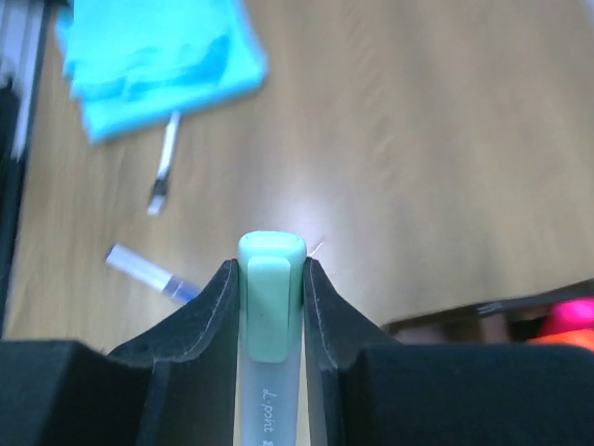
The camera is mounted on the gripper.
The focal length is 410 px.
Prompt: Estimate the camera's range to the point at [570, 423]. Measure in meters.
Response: 0.03

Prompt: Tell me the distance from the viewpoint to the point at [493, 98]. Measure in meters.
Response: 0.47

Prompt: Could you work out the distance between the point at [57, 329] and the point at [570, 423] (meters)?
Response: 0.43

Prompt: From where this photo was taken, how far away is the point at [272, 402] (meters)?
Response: 0.15

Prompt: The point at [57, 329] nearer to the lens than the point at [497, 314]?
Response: no

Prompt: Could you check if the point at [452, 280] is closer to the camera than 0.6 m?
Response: yes

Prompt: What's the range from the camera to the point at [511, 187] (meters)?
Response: 0.43

